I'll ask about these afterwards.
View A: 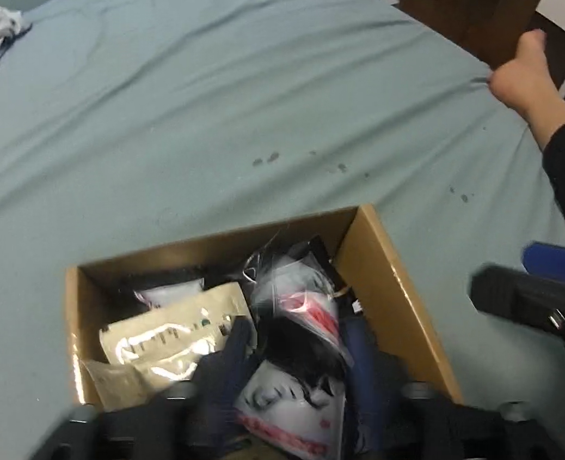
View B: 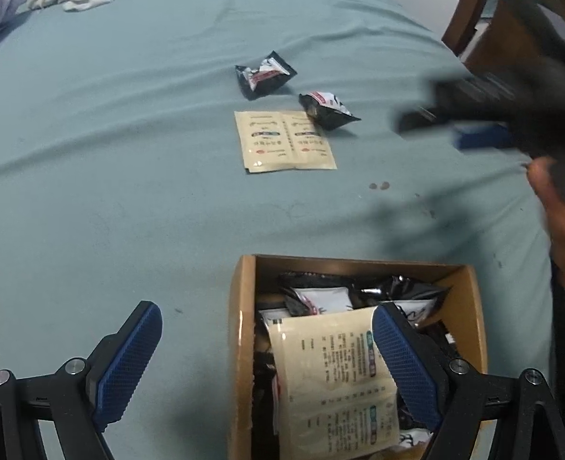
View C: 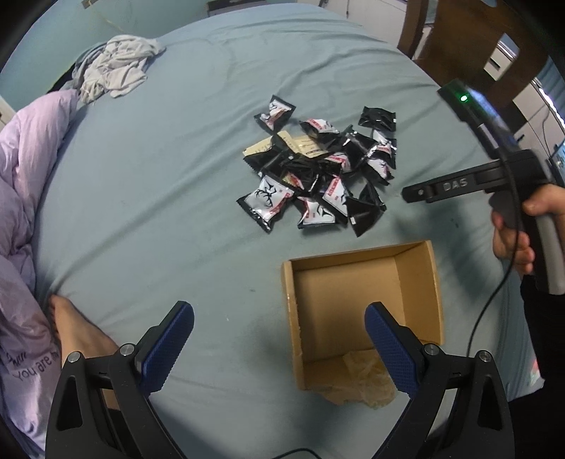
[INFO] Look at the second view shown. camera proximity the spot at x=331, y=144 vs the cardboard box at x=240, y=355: The cardboard box at x=240, y=355.
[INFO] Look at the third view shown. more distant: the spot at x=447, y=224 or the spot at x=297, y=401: The spot at x=447, y=224.
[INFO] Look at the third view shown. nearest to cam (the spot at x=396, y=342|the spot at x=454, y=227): The spot at x=396, y=342.
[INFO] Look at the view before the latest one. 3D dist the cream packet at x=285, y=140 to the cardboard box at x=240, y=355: 0.215 meters.
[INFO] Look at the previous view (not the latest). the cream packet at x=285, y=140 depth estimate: 0.285 meters.
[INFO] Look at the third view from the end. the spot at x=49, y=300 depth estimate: 0.214 meters.
